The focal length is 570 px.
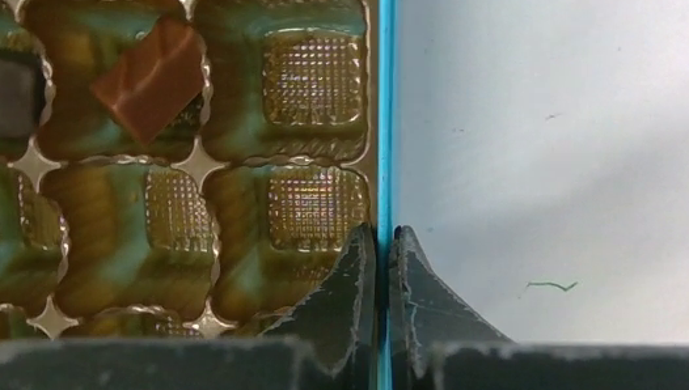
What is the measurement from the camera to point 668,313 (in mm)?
190

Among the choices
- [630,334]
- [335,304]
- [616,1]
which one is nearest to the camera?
[335,304]

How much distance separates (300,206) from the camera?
18.5 centimetres

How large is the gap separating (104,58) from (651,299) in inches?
7.76

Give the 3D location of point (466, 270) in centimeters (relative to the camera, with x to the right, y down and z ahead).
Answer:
(4.3, 2.6, 19.4)

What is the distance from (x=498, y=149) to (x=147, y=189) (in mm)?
115

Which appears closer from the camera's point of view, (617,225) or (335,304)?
(335,304)

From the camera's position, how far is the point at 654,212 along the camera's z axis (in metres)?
0.183

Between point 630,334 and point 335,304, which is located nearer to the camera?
point 335,304

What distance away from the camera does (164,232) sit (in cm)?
19.0

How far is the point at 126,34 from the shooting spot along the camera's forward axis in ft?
0.577

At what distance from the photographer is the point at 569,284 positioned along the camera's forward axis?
0.191m

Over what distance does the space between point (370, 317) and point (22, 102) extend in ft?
0.483

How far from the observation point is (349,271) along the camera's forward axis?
4.28 inches

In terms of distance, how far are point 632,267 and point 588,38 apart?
7.9cm

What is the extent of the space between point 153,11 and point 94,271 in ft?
0.279

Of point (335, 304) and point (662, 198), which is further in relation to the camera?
point (662, 198)

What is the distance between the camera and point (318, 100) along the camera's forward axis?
7.05 inches

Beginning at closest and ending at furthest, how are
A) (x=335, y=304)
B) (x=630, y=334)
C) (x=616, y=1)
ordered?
(x=335, y=304), (x=616, y=1), (x=630, y=334)

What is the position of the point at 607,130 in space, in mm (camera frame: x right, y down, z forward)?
(87, -21, 179)

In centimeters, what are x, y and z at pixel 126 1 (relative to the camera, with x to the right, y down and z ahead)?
(-6.4, -5.8, 17.1)

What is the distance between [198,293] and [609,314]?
14.0 cm

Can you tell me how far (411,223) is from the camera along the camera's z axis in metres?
0.192
